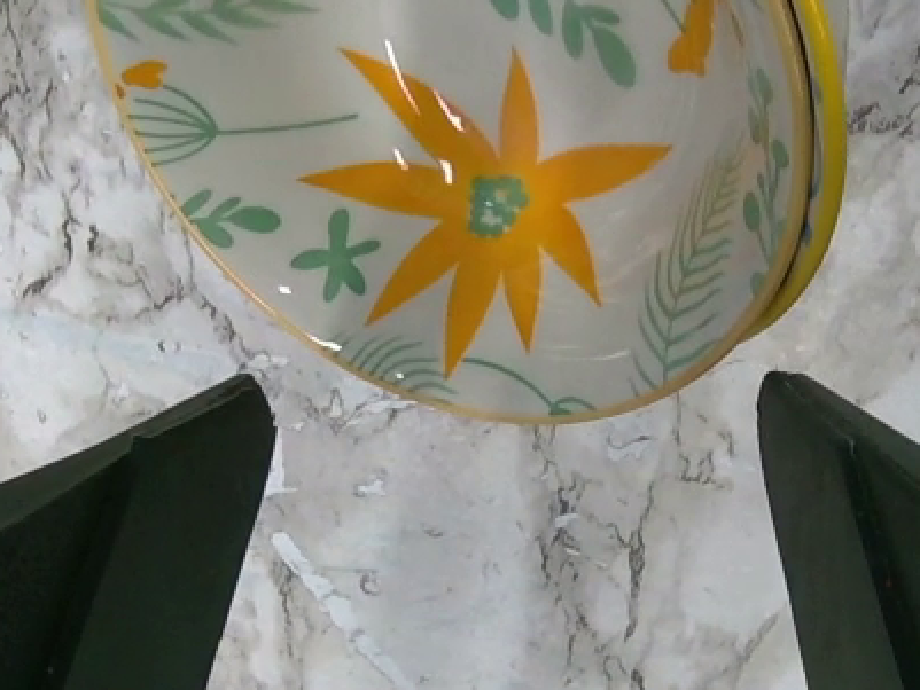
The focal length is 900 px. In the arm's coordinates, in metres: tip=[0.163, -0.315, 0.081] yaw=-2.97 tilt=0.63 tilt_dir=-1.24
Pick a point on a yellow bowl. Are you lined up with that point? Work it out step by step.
Yellow bowl: pixel (448, 30)
Going straight down, the gripper lands at: (527, 358)
Offset right in the image ≈ -0.018 m
Offset up in the image ≈ 0.059 m
Image right, in the arm's axes = (cos(yaw), sin(yaw)) = (cos(-2.97), sin(-2.97)) = (-0.985, -0.171)
Image up, in the arm's axes = (-sin(yaw), cos(yaw)) = (0.171, -0.985)
Move = offset right × image right + offset up × image up = -0.018 × (-0.985, -0.171) + 0.059 × (0.171, -0.985) = (0.028, -0.055) m
Goal = tip + move = (0.163, -0.315) + (0.028, -0.055) = (0.191, -0.370) m
Length of the move = √(0.028² + (-0.055)²) = 0.062 m
Lined up (within 0.02 m)? 0.062 ≥ 0.02, so no
